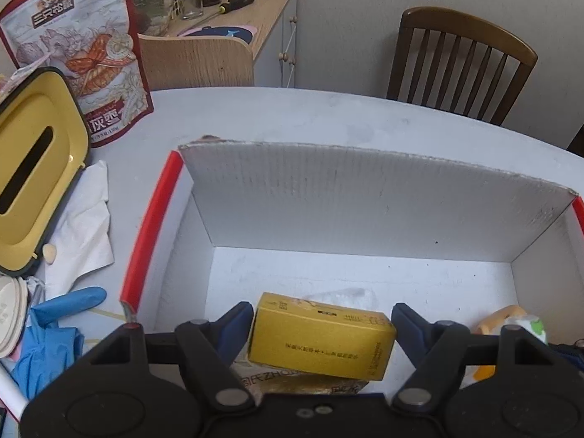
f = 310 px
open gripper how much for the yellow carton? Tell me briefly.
The width of the yellow carton is 3.4 cm.

